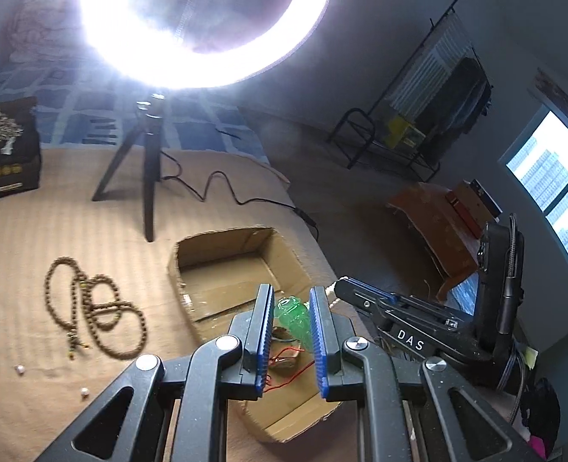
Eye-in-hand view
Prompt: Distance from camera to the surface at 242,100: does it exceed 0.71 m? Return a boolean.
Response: true

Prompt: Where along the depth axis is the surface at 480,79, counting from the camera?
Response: 1.443 m

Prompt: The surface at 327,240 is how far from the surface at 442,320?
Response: 0.977 m

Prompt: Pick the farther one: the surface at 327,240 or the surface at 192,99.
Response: the surface at 327,240

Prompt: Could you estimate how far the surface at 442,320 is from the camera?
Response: 0.179 m

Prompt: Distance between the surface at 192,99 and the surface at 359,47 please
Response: 1.478 m

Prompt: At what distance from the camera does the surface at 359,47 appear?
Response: 1.514 m

